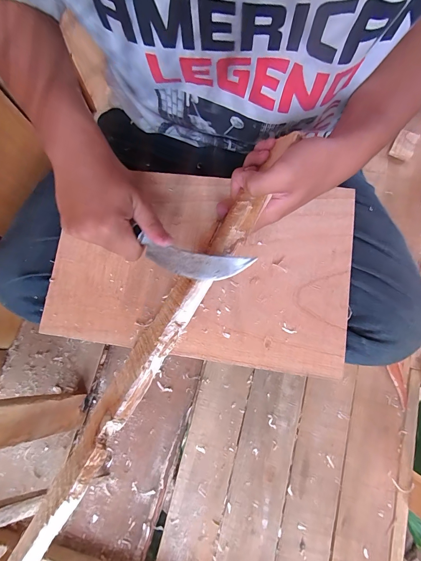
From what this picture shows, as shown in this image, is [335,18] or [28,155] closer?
[335,18]

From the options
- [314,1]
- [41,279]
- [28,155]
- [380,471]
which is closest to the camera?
[314,1]

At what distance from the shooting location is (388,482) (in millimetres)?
511

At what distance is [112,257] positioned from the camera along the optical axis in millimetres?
356

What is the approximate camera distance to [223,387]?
543 mm

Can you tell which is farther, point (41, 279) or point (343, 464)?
point (343, 464)

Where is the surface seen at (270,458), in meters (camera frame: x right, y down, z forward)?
(0.101, 0.298, 0.520)

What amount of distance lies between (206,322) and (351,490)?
1.388 feet

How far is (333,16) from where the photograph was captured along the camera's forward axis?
24.3 centimetres

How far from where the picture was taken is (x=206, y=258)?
279mm

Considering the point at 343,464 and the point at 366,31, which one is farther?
the point at 343,464

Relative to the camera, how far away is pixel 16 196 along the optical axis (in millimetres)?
465

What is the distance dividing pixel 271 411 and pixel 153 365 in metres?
0.326

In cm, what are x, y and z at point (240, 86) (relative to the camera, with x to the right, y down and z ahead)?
(3.2, -20.2, 32.4)

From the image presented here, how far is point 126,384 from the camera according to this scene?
11.94 inches

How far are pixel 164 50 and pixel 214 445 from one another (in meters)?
0.548

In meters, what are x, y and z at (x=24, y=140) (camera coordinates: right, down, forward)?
(-0.273, -0.205, 0.457)

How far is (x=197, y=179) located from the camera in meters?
0.358

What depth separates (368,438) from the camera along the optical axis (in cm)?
52.6

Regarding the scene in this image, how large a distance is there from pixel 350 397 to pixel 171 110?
53.0cm

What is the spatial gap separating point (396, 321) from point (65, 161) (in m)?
0.370

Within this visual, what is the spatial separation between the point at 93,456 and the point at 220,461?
0.971 feet

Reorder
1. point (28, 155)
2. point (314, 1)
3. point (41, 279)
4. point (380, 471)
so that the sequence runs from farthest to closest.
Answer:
point (380, 471) → point (28, 155) → point (41, 279) → point (314, 1)
